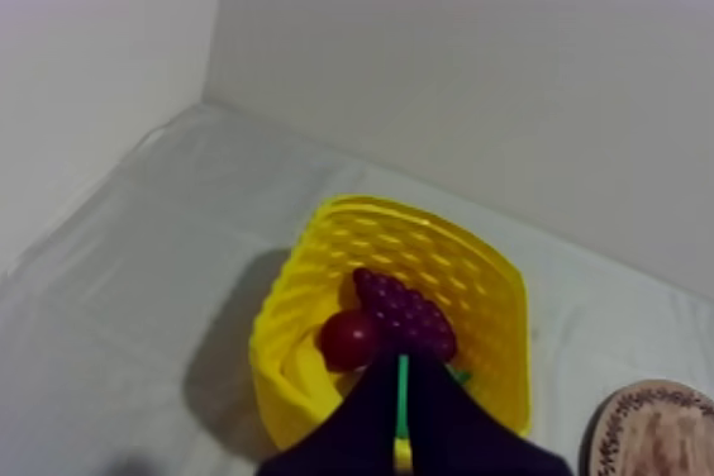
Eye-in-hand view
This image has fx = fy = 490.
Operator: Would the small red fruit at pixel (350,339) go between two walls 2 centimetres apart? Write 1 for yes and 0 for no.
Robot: 0
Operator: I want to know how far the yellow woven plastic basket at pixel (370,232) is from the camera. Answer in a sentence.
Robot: The camera is 43.6 centimetres from the yellow woven plastic basket at pixel (370,232).
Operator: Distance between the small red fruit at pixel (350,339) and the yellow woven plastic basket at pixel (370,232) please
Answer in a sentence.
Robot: It's about 10.2 centimetres.
